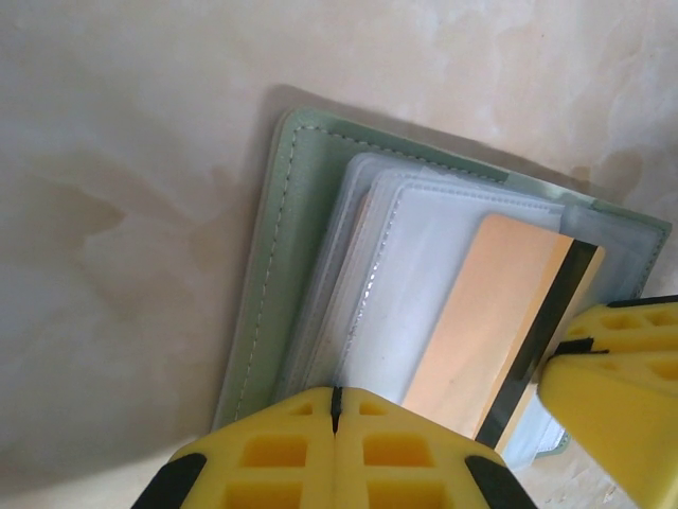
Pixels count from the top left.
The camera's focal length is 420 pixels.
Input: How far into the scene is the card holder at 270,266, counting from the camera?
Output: Around 85 millimeters.
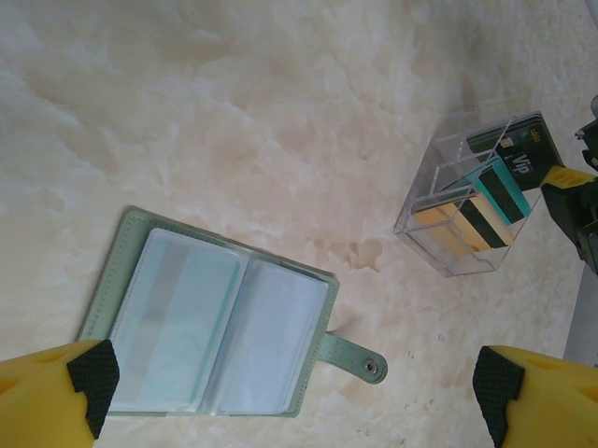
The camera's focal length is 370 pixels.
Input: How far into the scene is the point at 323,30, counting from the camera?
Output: Around 244 millimeters.
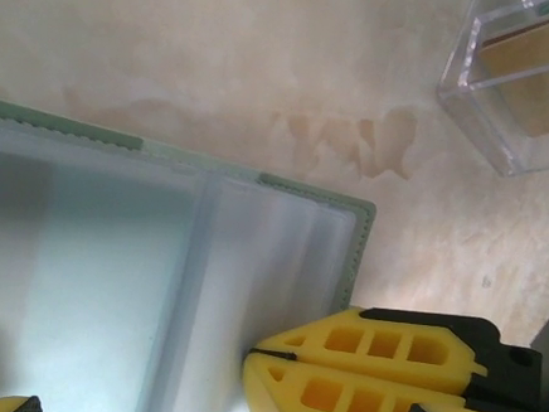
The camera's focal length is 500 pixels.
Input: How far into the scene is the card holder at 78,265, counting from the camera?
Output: Around 101 millimeters.
